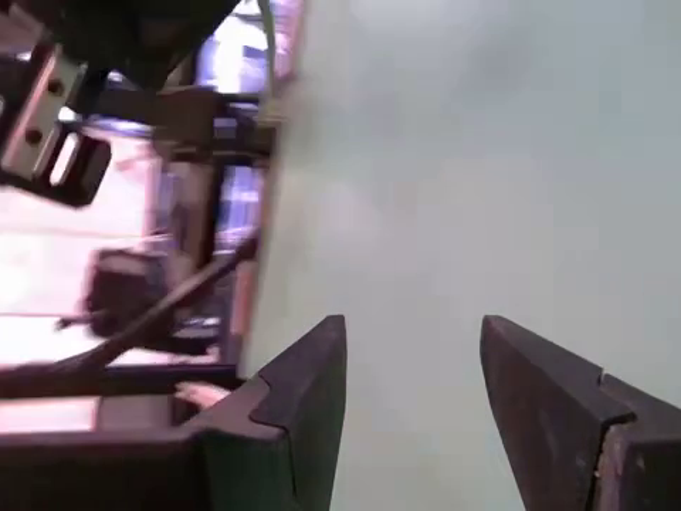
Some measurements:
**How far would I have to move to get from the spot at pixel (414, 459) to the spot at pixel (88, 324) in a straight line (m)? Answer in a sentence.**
The straight-line distance between the spot at pixel (414, 459) and the spot at pixel (88, 324) is 2.376 metres.

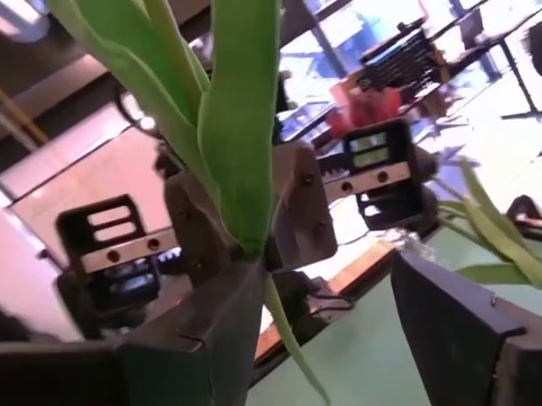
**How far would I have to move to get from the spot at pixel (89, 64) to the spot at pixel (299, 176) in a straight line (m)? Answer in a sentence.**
The straight-line distance between the spot at pixel (89, 64) and the spot at pixel (299, 176) is 3.630 metres.

